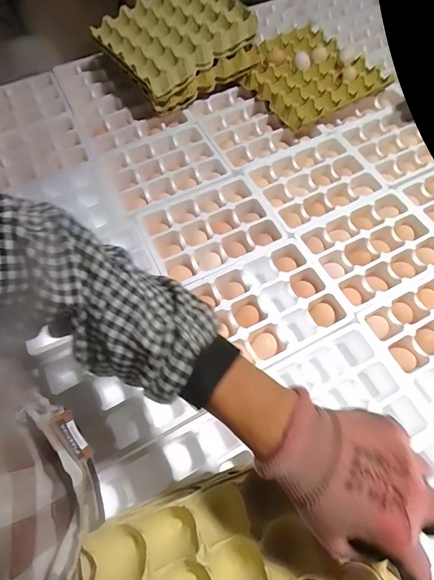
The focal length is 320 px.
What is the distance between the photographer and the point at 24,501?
192 millimetres

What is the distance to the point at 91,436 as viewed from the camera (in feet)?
1.517

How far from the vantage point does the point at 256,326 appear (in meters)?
0.525

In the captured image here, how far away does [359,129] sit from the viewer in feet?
2.425

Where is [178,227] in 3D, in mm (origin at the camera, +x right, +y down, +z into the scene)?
(-75, -120, 627)

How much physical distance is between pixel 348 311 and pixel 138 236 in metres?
0.398

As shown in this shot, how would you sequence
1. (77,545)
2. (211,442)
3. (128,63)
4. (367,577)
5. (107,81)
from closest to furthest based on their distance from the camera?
(77,545) < (367,577) < (211,442) < (128,63) < (107,81)

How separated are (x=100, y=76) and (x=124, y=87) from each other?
0.282 ft

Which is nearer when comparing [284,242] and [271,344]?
[271,344]

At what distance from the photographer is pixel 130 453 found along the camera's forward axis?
1.453 ft

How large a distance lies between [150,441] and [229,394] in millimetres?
272

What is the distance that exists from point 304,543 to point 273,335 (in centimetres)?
27.6

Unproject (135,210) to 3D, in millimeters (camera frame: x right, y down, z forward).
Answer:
(-160, -154, 632)

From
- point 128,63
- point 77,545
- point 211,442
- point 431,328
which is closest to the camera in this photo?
point 77,545

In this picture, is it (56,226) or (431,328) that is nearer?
(56,226)

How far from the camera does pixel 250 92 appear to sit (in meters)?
0.775

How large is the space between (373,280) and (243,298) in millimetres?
245

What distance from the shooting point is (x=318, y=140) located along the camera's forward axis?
28.06 inches

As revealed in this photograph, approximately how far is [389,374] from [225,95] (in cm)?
69.9

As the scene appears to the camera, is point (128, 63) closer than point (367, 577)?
No

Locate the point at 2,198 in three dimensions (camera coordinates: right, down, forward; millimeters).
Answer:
(-140, -59, 211)

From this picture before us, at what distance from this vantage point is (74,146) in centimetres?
70.9

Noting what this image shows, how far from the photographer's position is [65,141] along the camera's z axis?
721 mm
